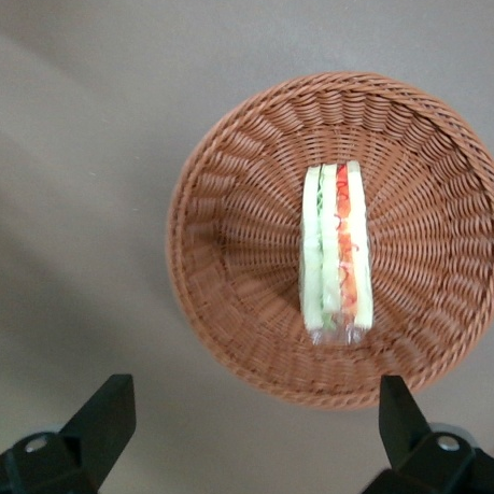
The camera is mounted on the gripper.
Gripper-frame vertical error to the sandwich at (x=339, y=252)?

up by 23 mm

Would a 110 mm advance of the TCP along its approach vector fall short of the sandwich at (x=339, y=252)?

yep

